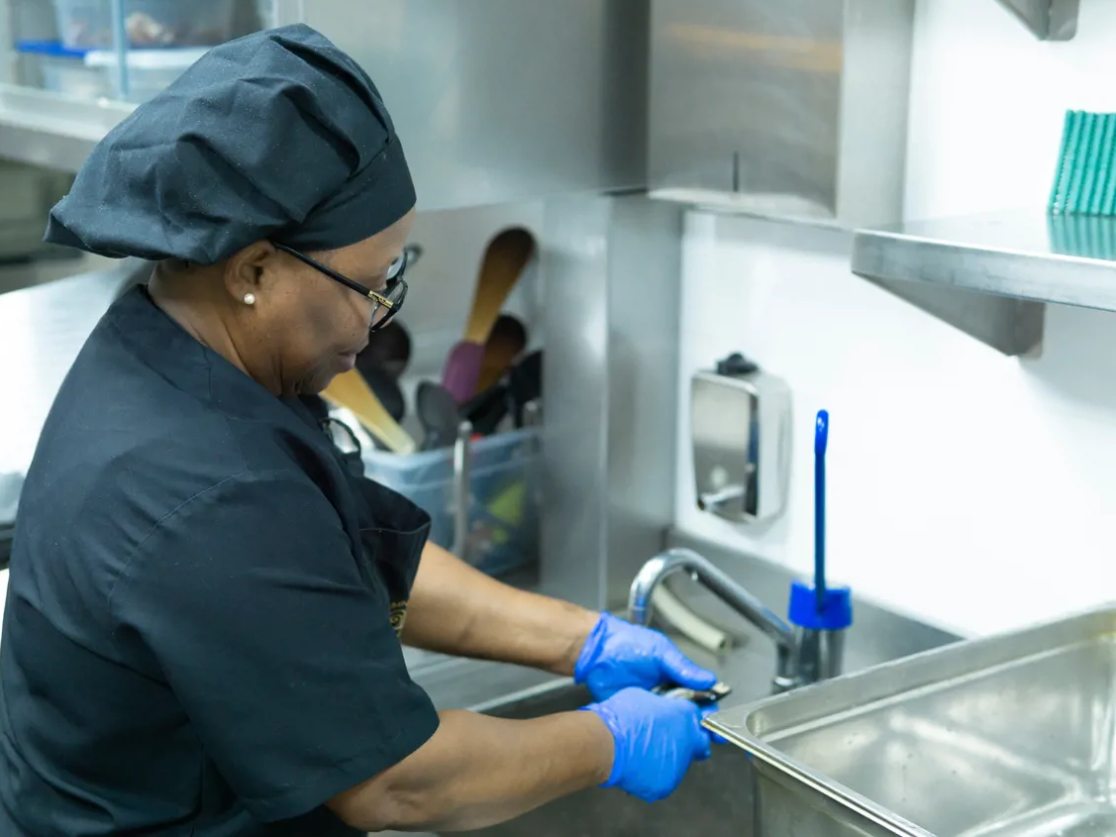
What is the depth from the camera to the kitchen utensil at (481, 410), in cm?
194.0
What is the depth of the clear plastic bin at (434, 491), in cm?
186.5
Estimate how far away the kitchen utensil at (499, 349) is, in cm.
200.6
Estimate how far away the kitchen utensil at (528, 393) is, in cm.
193.1
